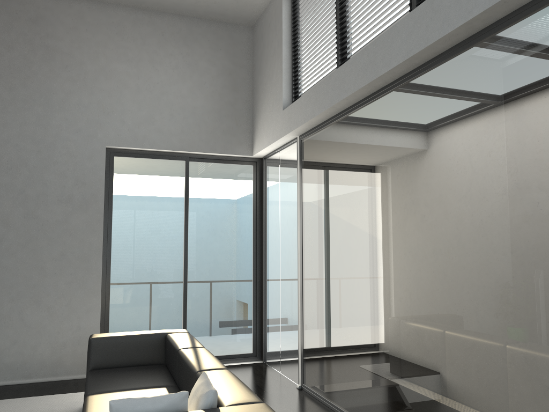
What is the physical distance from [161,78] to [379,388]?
446 centimetres

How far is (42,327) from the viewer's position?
210 inches

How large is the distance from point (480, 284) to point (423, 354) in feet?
2.39

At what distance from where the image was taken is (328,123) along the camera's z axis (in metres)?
4.56

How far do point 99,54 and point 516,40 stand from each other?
191 inches

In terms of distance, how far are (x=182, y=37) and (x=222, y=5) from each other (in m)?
0.68

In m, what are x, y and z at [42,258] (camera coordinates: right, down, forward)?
(-2.64, 0.60, 5.39)

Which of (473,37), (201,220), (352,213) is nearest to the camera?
(473,37)

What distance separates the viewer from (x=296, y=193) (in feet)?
17.4

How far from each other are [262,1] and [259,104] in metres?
1.25

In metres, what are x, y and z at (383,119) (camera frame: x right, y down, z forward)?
(0.84, -0.67, 3.68)

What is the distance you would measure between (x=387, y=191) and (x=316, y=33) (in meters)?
2.13

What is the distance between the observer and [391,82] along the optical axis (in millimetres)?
3576

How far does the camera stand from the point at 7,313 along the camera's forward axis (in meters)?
5.23

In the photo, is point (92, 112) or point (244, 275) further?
point (244, 275)

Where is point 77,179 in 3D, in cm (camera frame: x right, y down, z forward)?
(-232, -31, 560)

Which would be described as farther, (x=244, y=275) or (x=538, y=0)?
(x=244, y=275)

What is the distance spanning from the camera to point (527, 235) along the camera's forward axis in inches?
94.4

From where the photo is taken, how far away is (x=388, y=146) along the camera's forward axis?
11.8ft

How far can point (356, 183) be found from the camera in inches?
159

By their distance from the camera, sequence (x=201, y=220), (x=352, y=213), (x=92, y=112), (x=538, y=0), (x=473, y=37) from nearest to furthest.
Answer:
1. (x=538, y=0)
2. (x=473, y=37)
3. (x=352, y=213)
4. (x=92, y=112)
5. (x=201, y=220)

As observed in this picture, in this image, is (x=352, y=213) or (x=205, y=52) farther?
(x=205, y=52)

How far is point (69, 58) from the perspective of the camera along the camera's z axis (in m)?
5.69
